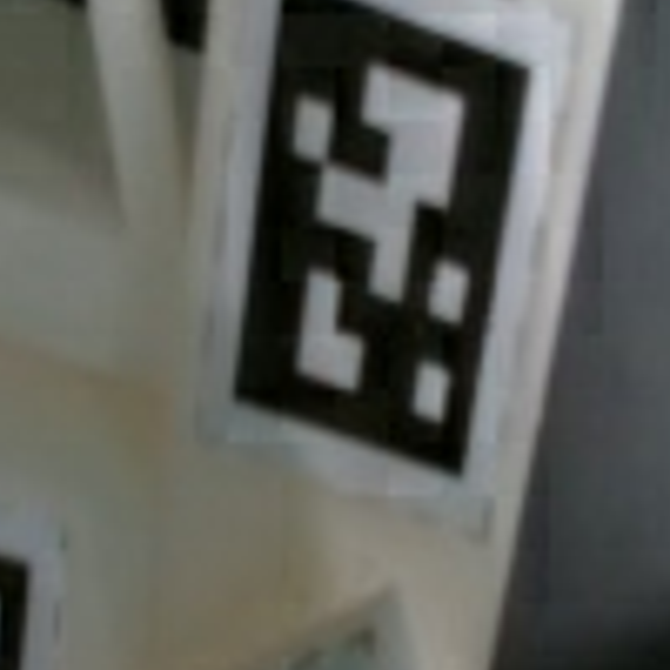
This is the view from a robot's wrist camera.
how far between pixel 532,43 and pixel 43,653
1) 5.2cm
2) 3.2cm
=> 1) 5.2cm
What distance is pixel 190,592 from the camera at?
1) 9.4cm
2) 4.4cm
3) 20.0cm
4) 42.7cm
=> 1) 9.4cm
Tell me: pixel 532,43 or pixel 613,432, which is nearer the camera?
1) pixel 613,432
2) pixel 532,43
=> 2) pixel 532,43
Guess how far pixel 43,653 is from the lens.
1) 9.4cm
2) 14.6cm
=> 1) 9.4cm
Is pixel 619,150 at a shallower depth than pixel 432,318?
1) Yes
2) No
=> 2) No
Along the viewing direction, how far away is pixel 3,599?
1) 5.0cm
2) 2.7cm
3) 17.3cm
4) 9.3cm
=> 4) 9.3cm
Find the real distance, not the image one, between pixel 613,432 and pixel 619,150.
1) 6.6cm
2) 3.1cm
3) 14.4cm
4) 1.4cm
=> 2) 3.1cm
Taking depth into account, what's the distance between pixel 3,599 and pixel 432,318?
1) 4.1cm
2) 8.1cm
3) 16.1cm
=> 1) 4.1cm
